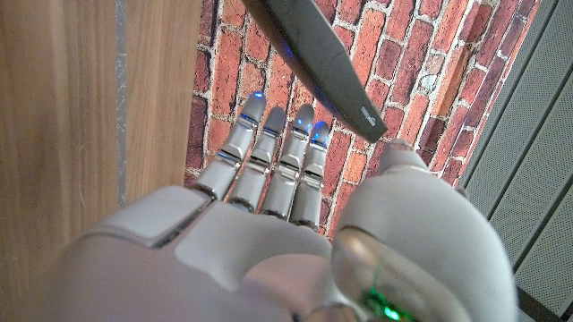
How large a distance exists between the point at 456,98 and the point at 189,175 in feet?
2.593

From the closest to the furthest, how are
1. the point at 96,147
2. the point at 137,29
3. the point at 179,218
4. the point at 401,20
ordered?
the point at 179,218, the point at 96,147, the point at 137,29, the point at 401,20

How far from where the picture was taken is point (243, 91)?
51.8 cm

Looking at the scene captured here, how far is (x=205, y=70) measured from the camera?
1.626 feet

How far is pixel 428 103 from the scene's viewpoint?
0.577m

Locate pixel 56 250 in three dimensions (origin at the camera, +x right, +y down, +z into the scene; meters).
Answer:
(-0.250, 0.082, 0.214)

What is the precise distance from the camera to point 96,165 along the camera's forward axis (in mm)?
245

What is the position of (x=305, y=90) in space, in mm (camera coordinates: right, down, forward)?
(41, -190, 531)

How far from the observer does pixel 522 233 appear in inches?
38.51

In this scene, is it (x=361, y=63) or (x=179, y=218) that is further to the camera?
(x=361, y=63)

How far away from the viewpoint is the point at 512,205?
1033 millimetres

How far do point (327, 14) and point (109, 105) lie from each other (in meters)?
0.481

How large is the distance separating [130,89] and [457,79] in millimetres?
765

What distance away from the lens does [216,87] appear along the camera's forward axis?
1.674 ft

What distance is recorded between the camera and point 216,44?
0.483 m

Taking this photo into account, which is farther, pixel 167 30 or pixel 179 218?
pixel 167 30

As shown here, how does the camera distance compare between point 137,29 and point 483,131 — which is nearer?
point 137,29

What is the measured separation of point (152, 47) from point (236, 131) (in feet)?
0.967

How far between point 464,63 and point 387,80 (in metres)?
0.222

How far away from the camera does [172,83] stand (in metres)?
0.394

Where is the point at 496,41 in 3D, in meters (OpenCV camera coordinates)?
(0.555, -0.314, 0.537)

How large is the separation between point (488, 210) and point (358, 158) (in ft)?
3.573

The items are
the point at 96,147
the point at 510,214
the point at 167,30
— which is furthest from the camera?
the point at 510,214
